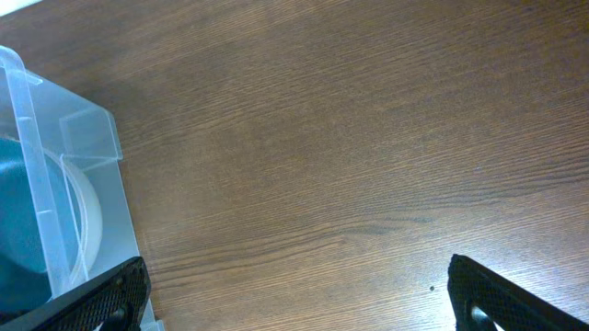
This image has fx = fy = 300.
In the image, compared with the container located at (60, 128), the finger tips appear lower.
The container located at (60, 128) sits 32 cm from the gripper's fingertips.
